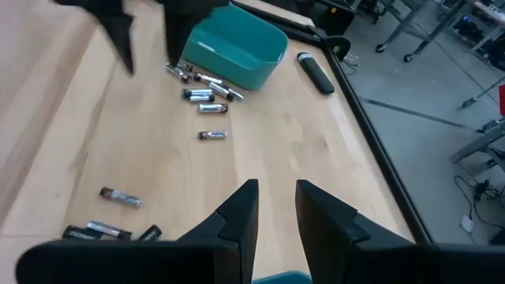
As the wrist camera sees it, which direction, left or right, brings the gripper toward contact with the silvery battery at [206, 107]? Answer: left
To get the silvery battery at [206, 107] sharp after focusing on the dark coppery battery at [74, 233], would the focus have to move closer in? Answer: no
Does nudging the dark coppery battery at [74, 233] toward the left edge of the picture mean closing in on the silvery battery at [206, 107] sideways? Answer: no
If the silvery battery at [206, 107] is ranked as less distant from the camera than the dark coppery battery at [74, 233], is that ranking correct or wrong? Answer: wrong
